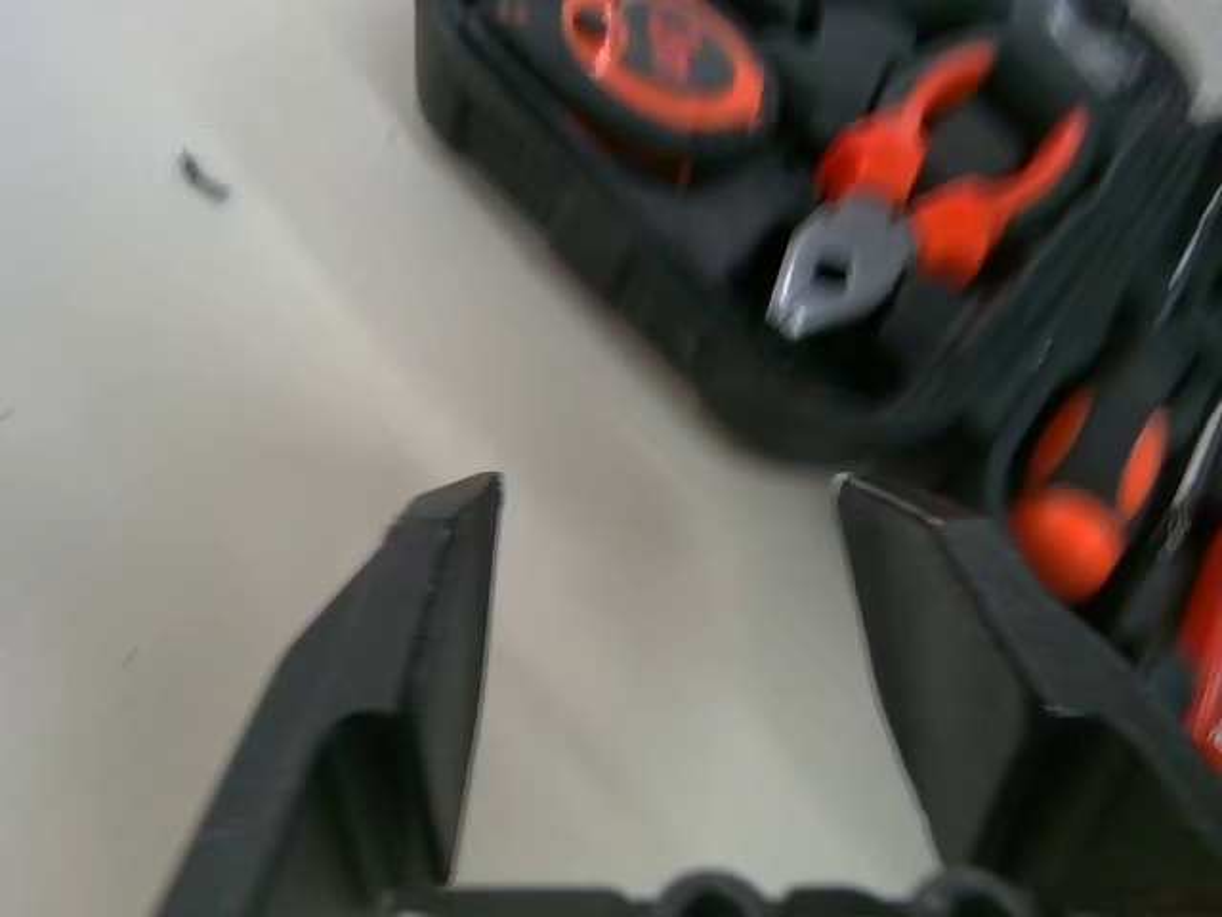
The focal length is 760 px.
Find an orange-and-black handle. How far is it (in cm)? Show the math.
Position in the image: (1096, 463)
Opposite edges: (1041, 436), (1154, 492)
Size in pixels = √((1154 − 1041)² + (492 − 436)²) = 126 px
True size ≈ 2.4 cm
Depth = focal length × true size / size in pixels = 760 × 2.4 / 126 = 14.5 cm
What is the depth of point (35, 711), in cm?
9.7
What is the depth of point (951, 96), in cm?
18.8
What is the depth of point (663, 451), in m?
0.144
